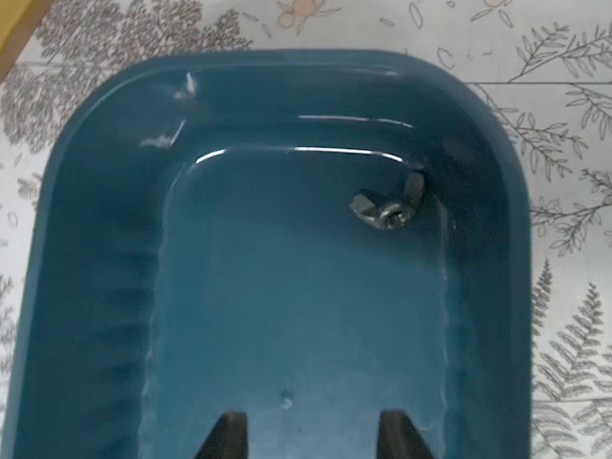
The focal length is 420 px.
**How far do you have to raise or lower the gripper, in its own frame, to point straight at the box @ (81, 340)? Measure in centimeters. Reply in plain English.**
It's 3.4 centimetres down in the gripper's frame.

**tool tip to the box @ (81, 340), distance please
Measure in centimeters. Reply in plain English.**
11.7 centimetres from the fingertips.

